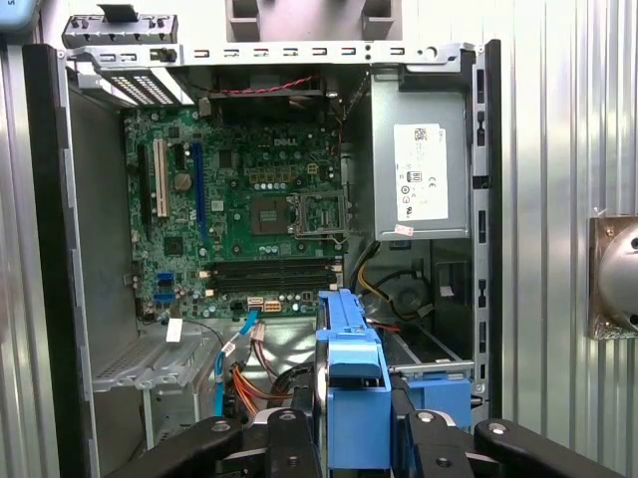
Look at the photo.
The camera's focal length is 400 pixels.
the point at x=127, y=19 depth estimate ... 326 mm
measured distance the point at x=377, y=24 to the point at x=195, y=86 ... 224 mm
farthest of the point at x=195, y=86 and the point at x=173, y=259 ... the point at x=173, y=259
the point at x=154, y=170 range from camera ... 442 mm
distance camera to the point at x=374, y=43 ... 298 mm
the point at x=178, y=129 camera distance ... 443 mm
